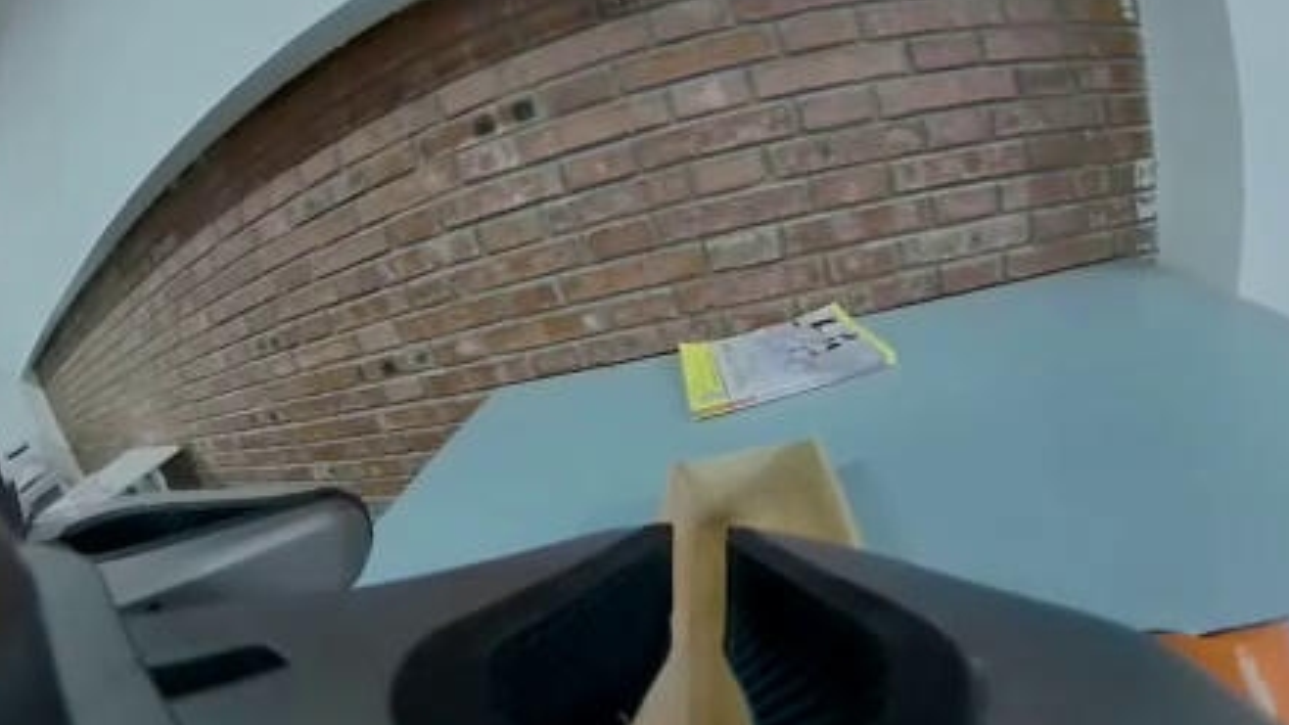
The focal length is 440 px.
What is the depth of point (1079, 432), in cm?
33.1
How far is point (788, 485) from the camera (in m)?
0.341
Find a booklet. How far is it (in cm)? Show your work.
Pixel: (794, 356)
Edge pixels: (686, 384), (870, 335)
Span in the image = √((870 − 686)² + (384 − 335)²) = 190 px
Real span ≈ 26.0 cm
Distance from the camera = focal length × real span / span in the image = 440 × 26.0 / 190 = 60.2 cm
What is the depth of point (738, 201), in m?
0.654
